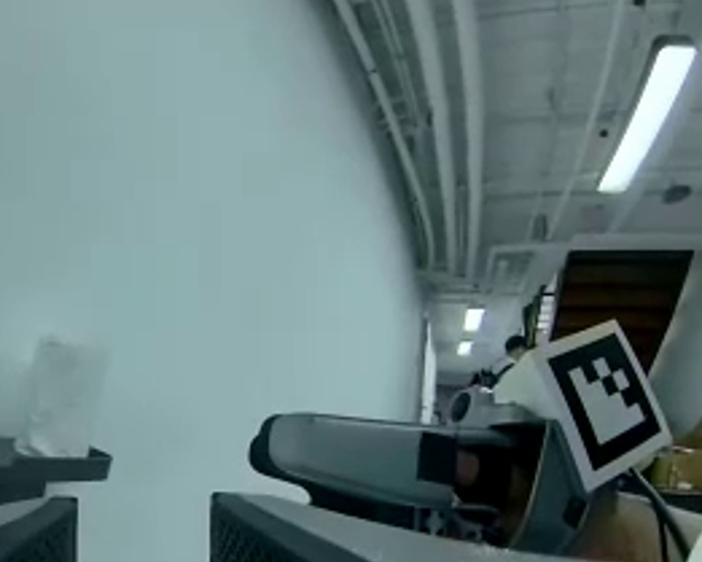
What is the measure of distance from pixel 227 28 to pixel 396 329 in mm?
2354

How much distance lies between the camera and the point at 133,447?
1.436ft

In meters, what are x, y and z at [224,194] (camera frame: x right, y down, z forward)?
(-0.210, -0.152, 0.680)

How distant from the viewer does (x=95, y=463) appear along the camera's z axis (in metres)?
0.27

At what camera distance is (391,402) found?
8.890ft

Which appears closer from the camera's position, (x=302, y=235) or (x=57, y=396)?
(x=57, y=396)

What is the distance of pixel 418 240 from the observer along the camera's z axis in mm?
4158

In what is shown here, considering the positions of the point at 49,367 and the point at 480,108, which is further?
the point at 480,108

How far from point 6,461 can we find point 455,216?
10.806 ft

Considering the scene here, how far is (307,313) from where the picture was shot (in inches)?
42.80

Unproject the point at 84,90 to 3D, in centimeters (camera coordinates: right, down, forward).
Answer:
(-28.3, -23.1, 37.0)

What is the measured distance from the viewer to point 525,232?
4068 millimetres

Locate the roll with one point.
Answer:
[63,385]

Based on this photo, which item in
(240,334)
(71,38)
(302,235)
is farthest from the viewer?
(302,235)

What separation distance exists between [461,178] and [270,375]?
7.801 feet

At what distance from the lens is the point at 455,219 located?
129.43 inches

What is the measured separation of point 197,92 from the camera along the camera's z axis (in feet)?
2.00

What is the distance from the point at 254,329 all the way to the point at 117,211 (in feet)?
1.34
